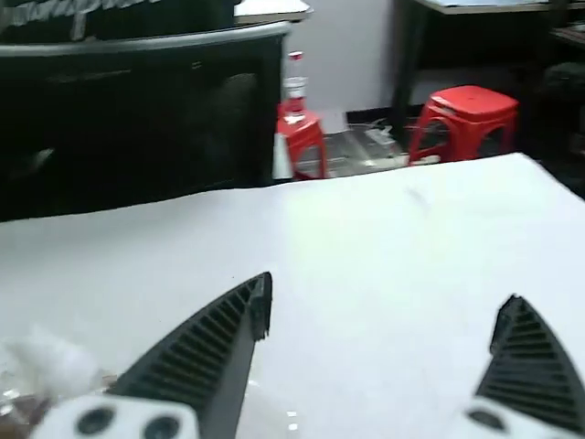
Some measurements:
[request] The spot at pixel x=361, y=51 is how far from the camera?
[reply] 190.3 centimetres
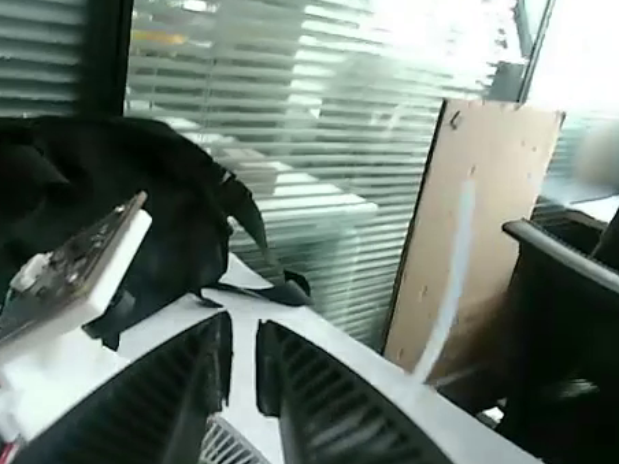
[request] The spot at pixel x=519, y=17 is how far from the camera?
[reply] 128.4 centimetres
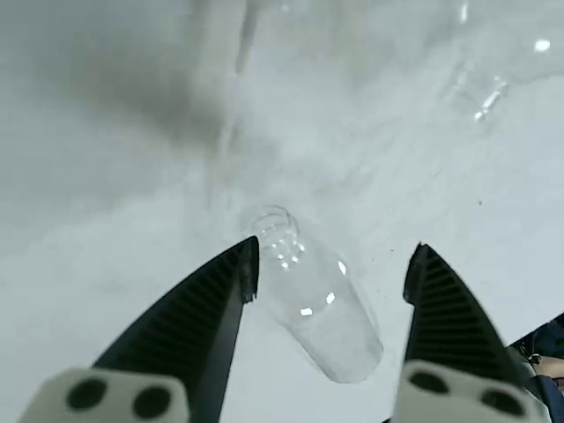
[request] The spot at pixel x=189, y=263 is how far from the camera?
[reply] 15.9 centimetres
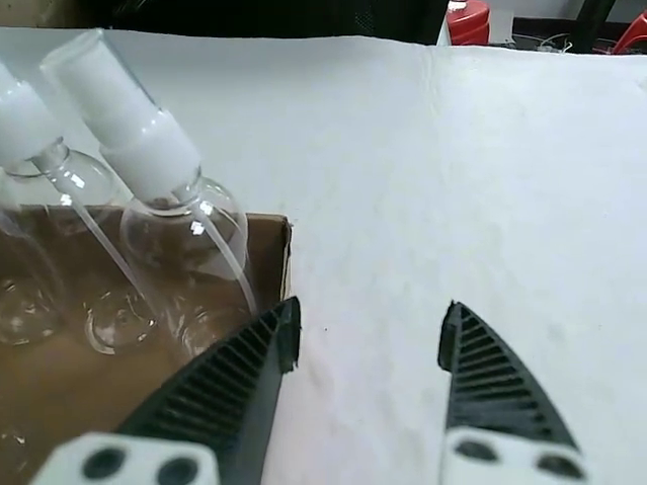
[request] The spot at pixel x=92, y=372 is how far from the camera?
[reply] 21.6 centimetres
